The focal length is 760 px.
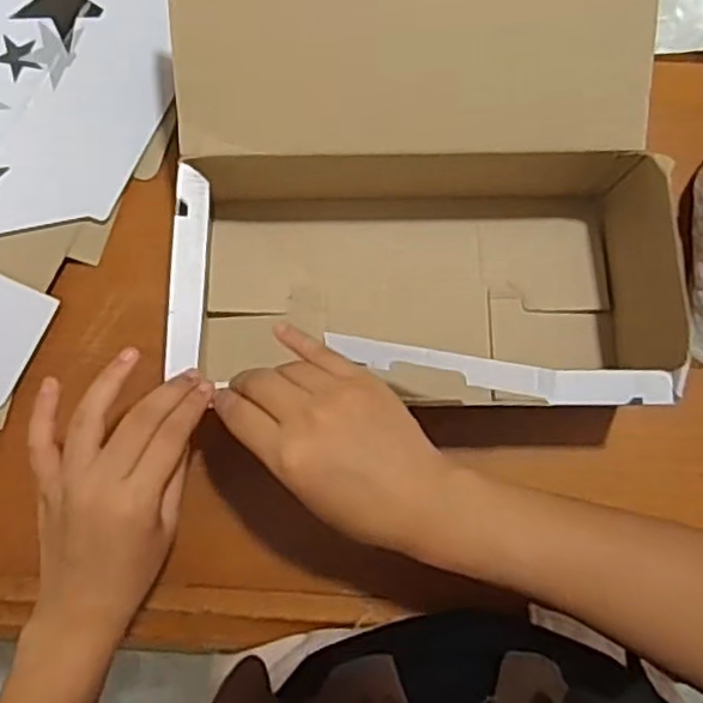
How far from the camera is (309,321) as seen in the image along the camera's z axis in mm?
529

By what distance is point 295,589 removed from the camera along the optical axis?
525 mm

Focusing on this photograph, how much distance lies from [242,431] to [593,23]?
0.972 feet

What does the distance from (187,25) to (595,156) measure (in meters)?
0.259

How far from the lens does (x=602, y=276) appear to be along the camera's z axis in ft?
1.714

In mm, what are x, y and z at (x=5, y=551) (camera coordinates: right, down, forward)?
(-225, 121, 523)

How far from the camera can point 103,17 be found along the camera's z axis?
1.654 ft

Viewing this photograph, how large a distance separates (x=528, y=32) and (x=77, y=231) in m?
0.334

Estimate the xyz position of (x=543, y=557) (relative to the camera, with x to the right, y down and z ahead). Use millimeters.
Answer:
(87, 88, 375)

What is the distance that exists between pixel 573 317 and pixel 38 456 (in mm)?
344

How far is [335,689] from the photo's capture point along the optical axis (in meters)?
0.370

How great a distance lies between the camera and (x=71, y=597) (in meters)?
0.400

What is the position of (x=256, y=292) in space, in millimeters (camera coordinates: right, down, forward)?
(-67, -47, 533)

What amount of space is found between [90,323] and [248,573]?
199 mm

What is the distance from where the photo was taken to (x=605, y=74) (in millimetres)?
417

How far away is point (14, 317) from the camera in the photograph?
1.685 ft

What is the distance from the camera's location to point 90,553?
39.8cm
